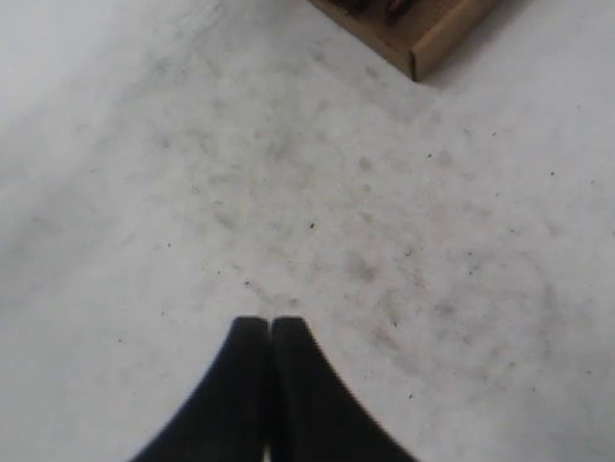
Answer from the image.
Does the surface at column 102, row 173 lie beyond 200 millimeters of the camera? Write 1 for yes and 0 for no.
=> 1
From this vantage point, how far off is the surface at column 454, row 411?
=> 347 millimeters
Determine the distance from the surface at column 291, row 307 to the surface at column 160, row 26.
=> 236 millimeters
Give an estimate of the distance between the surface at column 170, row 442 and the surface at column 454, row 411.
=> 296 millimeters
